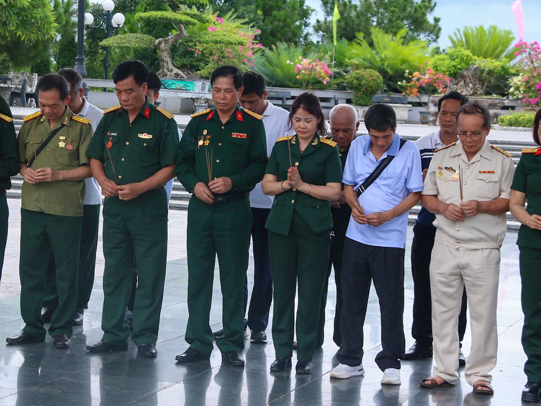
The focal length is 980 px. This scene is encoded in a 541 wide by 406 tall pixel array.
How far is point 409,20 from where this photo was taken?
39.7 metres

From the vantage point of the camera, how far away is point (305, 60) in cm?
2906

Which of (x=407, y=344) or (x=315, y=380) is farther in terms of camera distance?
(x=407, y=344)

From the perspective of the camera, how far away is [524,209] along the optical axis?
16.6 feet

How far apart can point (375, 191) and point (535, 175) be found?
0.83 meters

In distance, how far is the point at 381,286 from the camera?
17.5 ft

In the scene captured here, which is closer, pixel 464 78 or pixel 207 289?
pixel 207 289

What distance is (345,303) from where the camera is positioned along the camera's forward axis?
215 inches

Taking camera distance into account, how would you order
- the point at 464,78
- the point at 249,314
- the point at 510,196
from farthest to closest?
the point at 464,78
the point at 249,314
the point at 510,196

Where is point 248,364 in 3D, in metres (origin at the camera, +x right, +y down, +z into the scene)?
(-0.13, 0.94, 5.73)

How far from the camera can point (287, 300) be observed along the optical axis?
561cm

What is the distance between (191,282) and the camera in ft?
18.8

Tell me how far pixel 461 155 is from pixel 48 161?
97.5 inches

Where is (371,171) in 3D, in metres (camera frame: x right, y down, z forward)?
(0.55, -0.17, 5.35)

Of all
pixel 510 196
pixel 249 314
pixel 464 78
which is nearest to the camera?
pixel 510 196

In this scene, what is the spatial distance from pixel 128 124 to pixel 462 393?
245 centimetres

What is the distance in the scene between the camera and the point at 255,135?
5.66 meters

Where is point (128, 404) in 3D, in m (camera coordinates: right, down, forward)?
(-0.70, 0.99, 4.81)

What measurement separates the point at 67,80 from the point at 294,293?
2.02 metres

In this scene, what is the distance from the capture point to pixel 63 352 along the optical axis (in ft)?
19.1

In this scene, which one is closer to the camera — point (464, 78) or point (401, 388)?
point (401, 388)

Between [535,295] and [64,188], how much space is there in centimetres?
282

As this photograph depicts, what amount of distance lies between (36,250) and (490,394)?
9.22 feet
